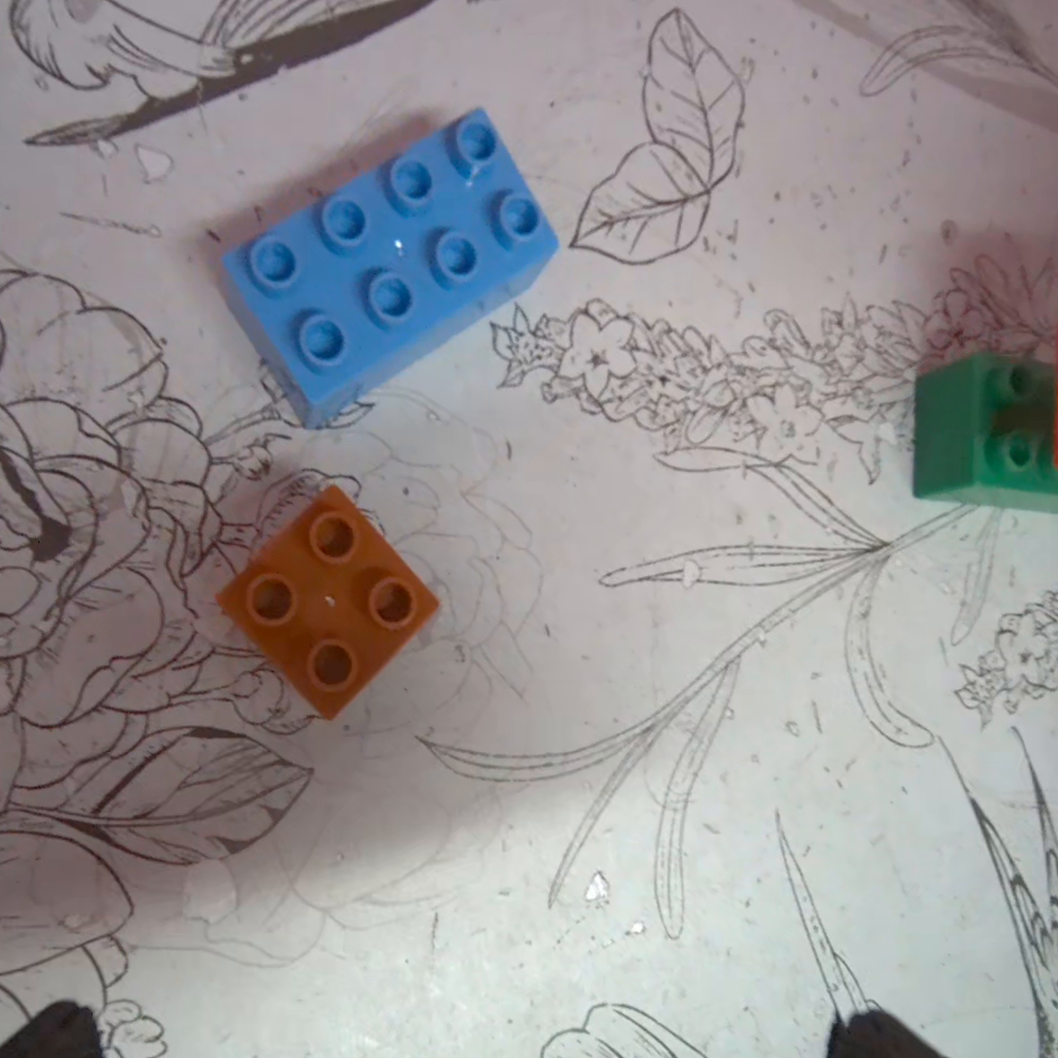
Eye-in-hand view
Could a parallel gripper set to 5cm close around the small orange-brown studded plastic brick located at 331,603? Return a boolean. true
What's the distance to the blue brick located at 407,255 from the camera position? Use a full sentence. The distance from the camera to the blue brick located at 407,255 is 15.5cm.
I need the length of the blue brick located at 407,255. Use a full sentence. Taking its longest dimension, the blue brick located at 407,255 measures about 6.3cm.
